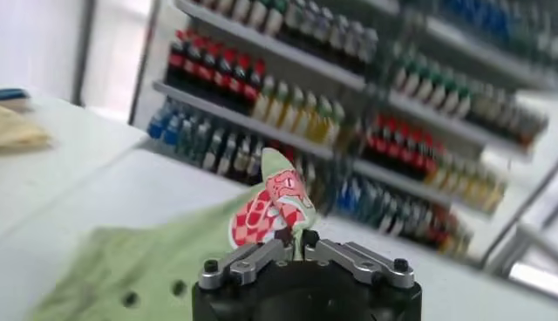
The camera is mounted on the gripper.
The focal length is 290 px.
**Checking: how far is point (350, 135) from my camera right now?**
1.327 metres

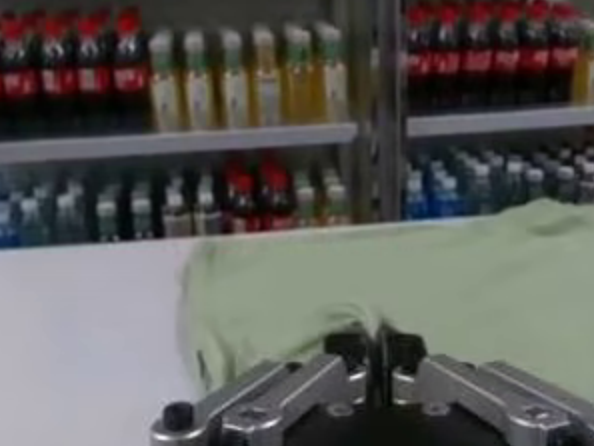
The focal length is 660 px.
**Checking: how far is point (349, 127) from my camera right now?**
1.420 metres

